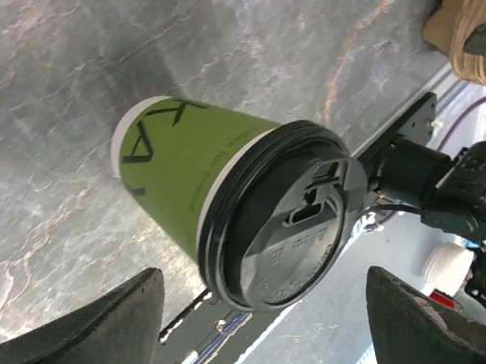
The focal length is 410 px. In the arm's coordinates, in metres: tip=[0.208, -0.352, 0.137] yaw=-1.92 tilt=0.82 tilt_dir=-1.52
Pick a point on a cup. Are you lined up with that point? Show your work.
Cup: at (181, 172)
Going straight down, the gripper lands at: (236, 256)
Gap right in the picture ≈ 0.006 m, after correcting for the viewing angle (in raw pixels, the point is left of the landing spot)
Gap up in the picture ≈ 0.019 m
Picture right, in the arm's axes = (cos(yaw), sin(yaw)) = (cos(-1.92), sin(-1.92)) = (-0.342, -0.940)
Picture up, in the arm's axes = (-sin(yaw), cos(yaw)) = (0.940, -0.342)
Move = gap right × picture right + gap up × picture up = 0.006 × (-0.342, -0.940) + 0.019 × (0.940, -0.342) = (0.016, -0.012) m
Target = tip + move = (0.208, -0.352) + (0.016, -0.012) = (0.224, -0.364) m
Length of the move = √(0.016² + (-0.012)²) = 0.02000 m
Lined up (within 0.02 m)? 0.02000 ≥ 0.02, so no
